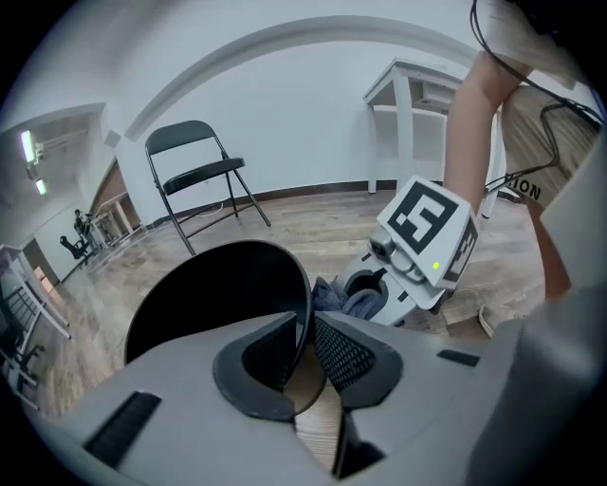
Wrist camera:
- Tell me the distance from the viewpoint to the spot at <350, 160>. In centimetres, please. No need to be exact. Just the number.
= 107
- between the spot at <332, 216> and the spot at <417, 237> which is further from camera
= spot at <332, 216>
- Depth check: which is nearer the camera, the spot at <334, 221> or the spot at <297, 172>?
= spot at <334, 221>
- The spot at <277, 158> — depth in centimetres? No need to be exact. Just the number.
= 114
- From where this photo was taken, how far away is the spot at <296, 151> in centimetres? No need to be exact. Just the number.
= 109
